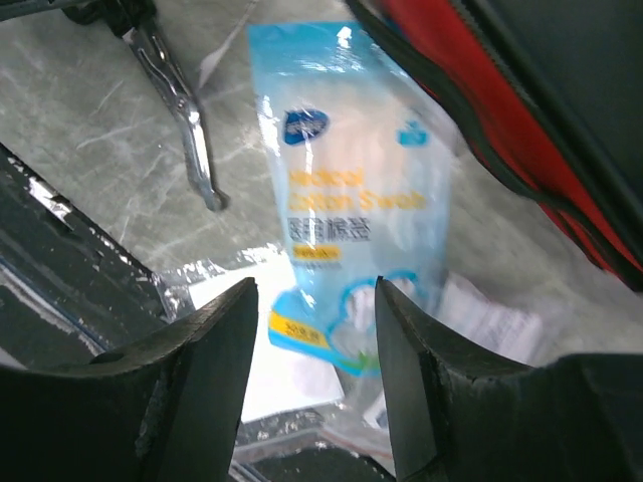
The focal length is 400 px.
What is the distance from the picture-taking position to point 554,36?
0.159m

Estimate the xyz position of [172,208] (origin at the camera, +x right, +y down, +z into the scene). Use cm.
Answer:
(-8.7, -1.7, 21.8)

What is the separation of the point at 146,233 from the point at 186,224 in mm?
27

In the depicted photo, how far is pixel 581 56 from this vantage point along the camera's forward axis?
16.0cm

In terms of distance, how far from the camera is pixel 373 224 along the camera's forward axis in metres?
0.185

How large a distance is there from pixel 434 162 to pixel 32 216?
0.767ft

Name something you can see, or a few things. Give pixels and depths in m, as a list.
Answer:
- kit (502, 132): 0.125 m
- blue pouch (352, 191): 0.183 m
- scissors (181, 100): 0.199 m

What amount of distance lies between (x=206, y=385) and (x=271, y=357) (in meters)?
0.143

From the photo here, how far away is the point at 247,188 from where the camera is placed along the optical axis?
207mm

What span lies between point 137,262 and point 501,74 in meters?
0.212

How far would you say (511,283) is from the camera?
195 mm

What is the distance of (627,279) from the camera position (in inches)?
5.21

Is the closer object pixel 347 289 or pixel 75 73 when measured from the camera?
pixel 347 289

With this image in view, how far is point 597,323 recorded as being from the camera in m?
0.193

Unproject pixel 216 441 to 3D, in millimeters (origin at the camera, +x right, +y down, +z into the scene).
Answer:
(-28, 50, 96)

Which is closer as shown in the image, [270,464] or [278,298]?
[278,298]

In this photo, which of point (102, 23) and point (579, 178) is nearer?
point (579, 178)

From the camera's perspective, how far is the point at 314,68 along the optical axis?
0.584 ft
